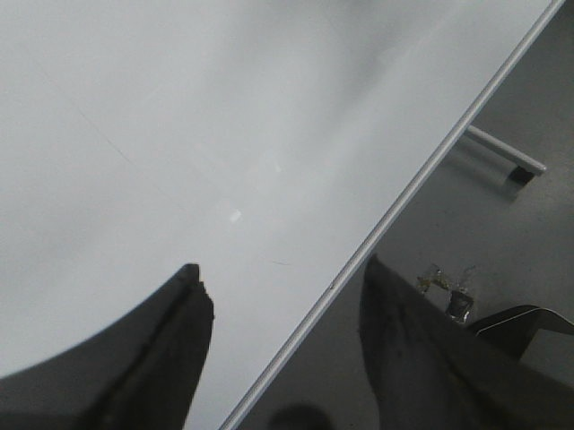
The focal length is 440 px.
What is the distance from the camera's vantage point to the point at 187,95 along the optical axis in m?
0.30

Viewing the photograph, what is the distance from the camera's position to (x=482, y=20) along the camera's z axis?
0.48 m

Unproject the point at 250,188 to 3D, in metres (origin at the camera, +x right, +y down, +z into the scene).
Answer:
(-0.030, -0.005, 0.357)

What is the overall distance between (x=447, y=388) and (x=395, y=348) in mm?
22

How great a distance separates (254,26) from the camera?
322mm

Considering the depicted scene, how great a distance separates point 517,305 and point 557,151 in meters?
0.47

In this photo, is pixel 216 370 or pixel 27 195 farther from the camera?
pixel 216 370

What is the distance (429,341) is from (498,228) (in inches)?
48.50

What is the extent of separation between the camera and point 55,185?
0.27 m

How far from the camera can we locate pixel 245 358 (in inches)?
15.89

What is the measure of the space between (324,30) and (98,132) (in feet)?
0.64

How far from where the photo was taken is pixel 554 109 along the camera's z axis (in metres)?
1.31

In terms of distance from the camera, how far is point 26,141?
254mm

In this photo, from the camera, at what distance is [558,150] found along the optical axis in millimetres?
1262

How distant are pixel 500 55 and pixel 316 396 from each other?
86.4 cm

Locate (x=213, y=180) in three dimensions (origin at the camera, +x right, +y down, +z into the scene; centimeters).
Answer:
(-5.7, -1.1, 33.4)

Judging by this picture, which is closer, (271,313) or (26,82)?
(26,82)

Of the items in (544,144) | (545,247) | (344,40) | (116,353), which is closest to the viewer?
(116,353)

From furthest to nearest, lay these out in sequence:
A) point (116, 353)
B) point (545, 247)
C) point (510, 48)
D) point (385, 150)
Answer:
point (545, 247) → point (510, 48) → point (385, 150) → point (116, 353)

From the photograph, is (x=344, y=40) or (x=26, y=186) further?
(x=344, y=40)

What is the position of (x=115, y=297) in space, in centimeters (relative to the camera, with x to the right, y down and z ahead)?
(-12.1, 7.2, 31.1)

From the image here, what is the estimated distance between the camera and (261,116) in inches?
13.61

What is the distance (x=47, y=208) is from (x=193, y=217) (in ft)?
0.32
